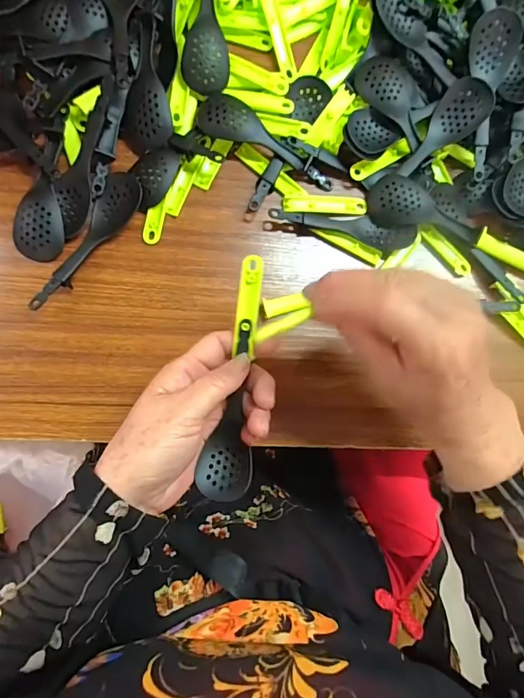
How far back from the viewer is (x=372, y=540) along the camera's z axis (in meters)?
0.386

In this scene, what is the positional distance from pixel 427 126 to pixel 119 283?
303 millimetres

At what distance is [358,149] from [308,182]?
49 mm

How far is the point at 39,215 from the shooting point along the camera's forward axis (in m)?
0.322

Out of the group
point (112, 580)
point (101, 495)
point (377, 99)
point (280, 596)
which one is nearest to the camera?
point (101, 495)

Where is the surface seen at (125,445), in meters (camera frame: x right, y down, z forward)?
(-0.084, 0.059, 0.252)

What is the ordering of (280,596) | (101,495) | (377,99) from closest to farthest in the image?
1. (101,495)
2. (280,596)
3. (377,99)

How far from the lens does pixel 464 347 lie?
0.723 ft

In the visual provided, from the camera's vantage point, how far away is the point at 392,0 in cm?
35.4

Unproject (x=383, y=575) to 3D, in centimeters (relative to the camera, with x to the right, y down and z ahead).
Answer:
(11.0, 20.5, 37.2)

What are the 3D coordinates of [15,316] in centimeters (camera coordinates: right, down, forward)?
(-19.9, -2.6, 33.0)

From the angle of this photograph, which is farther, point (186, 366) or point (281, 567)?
point (281, 567)

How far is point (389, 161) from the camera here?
375mm

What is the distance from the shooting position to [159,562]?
0.349 m

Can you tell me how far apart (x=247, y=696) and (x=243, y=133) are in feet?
1.248

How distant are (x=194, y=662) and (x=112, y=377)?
8.07 inches

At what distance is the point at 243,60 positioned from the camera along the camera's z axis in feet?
1.165

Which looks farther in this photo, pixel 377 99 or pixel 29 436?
pixel 377 99

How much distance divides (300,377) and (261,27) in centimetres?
31.6

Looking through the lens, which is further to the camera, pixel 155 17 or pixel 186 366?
pixel 155 17

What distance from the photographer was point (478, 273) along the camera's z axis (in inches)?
14.79

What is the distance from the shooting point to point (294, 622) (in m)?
0.286

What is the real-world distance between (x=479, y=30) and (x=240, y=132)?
218 mm
